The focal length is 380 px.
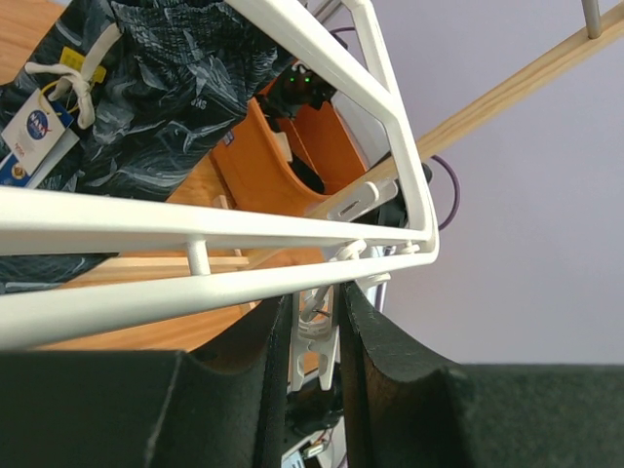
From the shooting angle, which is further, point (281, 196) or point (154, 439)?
point (281, 196)

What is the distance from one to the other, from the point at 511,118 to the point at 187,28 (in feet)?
1.990

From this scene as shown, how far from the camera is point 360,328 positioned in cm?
9.4

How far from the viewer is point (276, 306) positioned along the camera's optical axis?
109 millimetres

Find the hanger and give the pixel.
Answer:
(195,228)

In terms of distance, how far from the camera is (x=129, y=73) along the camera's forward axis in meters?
0.290

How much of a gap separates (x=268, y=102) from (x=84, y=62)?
0.521 metres

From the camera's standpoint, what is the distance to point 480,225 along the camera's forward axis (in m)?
0.731

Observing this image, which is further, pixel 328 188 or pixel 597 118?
pixel 328 188

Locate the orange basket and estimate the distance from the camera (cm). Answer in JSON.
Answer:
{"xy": [263, 165], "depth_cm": 61.7}

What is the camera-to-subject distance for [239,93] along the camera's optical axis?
313 millimetres

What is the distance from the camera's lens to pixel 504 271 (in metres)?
0.717

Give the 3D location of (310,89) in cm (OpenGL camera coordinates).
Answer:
(-1.5, 26.8, -68.9)

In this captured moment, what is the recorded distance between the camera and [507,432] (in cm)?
3.0

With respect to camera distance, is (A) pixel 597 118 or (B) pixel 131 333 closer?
(B) pixel 131 333

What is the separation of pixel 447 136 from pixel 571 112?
0.366 m

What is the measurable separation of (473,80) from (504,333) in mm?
487

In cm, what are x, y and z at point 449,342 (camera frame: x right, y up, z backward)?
(27.3, -22.0, -78.9)

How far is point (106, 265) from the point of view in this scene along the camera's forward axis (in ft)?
1.483
